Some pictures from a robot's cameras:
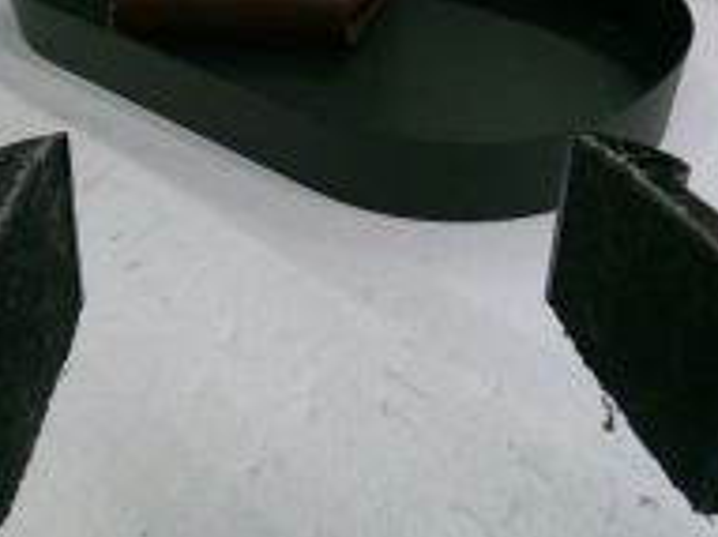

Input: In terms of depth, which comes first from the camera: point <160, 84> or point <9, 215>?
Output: point <9, 215>
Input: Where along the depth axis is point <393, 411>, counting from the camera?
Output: approximately 7.9 inches
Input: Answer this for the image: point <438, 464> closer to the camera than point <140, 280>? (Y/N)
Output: Y
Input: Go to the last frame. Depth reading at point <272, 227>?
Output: approximately 9.8 inches
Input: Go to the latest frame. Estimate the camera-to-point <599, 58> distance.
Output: approximately 12.5 inches
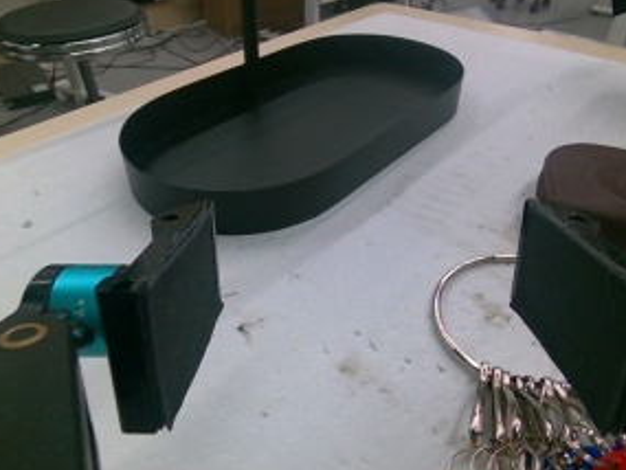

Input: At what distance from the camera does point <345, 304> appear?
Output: approximately 9.0 inches
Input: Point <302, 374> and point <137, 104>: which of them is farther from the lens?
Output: point <137, 104>
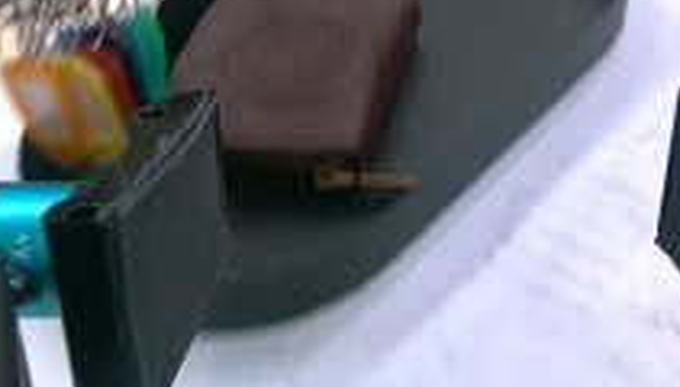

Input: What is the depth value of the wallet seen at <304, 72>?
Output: approximately 10.7 inches
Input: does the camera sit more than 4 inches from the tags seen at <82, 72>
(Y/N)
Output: Y
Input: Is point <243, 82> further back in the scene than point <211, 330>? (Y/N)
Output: Y
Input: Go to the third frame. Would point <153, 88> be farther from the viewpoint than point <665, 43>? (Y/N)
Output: N
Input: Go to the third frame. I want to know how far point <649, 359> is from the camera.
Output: approximately 8.4 inches
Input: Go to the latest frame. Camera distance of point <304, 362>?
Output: approximately 8.9 inches
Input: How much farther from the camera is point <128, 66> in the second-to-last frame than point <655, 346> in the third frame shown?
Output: 77.3 inches
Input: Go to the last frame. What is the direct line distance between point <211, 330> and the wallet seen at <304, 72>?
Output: approximately 4.0 inches
